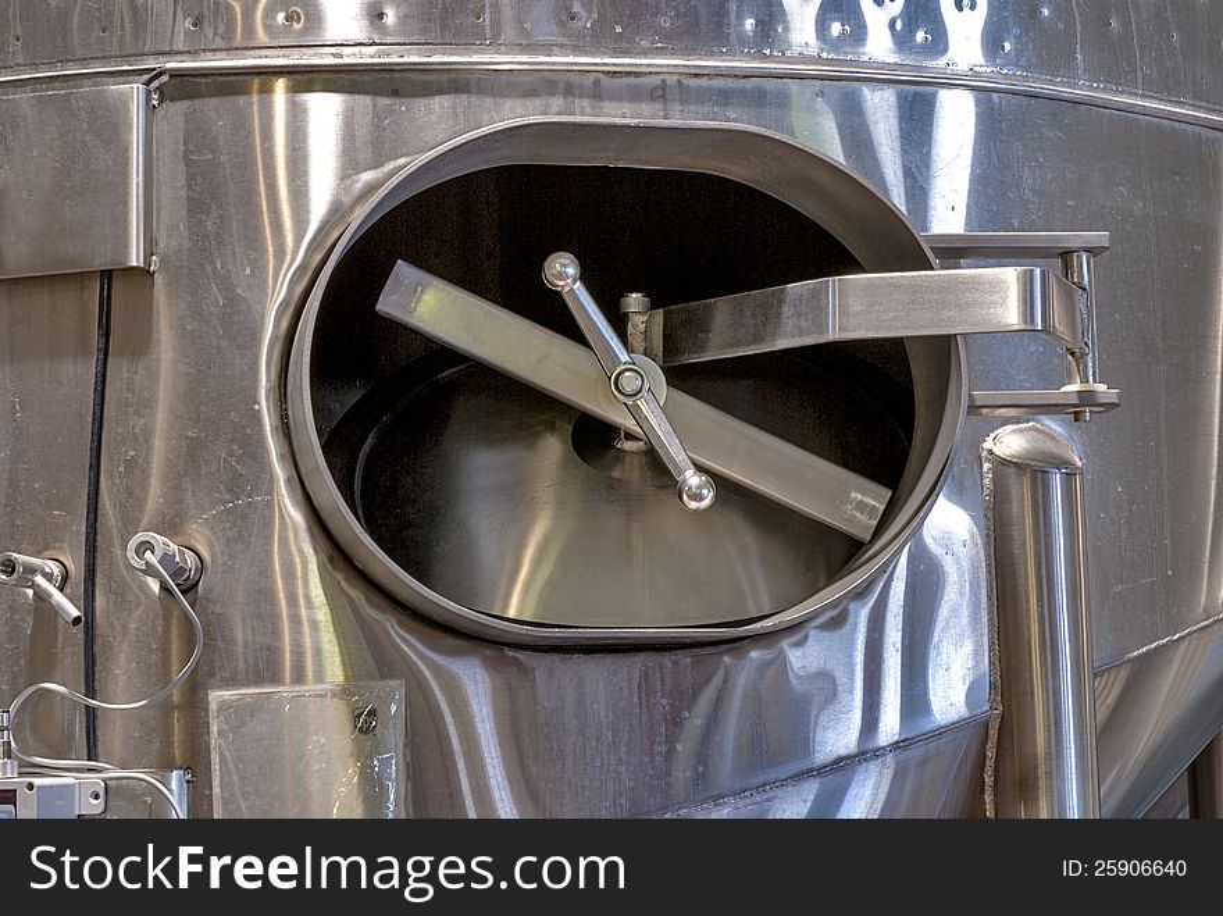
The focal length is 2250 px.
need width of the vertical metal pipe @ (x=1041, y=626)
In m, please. 0.07 m
